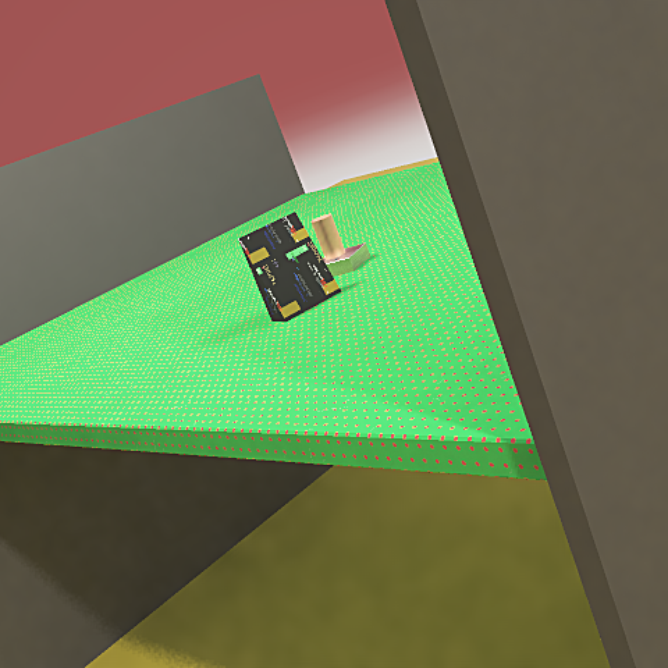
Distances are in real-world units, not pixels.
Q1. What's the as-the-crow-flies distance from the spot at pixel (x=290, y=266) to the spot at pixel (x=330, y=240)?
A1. Roughly 0.14 m

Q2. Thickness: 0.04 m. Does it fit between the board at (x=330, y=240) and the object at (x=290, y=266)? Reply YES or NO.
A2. YES

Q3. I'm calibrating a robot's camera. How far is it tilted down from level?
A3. Roughly 15 deg

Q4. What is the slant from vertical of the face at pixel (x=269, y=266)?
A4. Roughly 18 deg

